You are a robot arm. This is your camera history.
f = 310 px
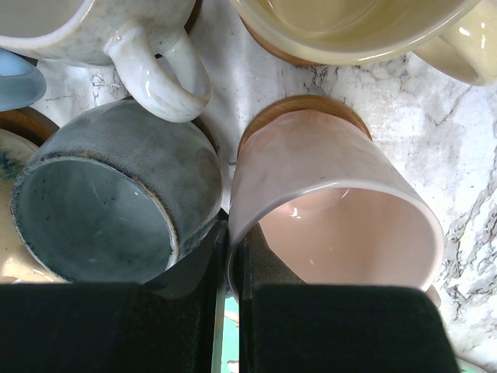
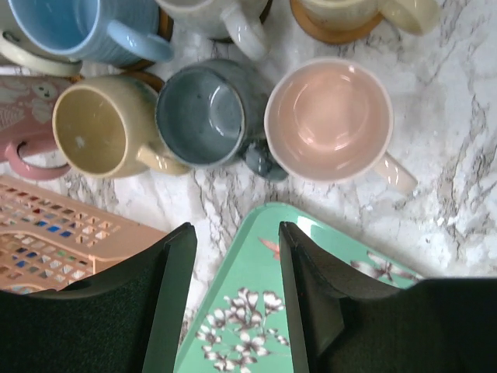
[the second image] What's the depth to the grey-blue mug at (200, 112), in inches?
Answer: 12.4 inches.
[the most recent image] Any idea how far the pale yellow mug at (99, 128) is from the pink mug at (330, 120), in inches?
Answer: Looks like 9.5 inches.
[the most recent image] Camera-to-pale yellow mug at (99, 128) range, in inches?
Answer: Around 12.9 inches.
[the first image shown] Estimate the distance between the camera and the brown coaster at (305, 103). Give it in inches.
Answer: Its depth is about 7.2 inches.
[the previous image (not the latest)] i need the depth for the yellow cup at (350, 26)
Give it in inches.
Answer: About 6.4 inches from the camera.
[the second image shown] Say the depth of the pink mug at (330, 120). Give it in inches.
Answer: Roughly 11.4 inches.
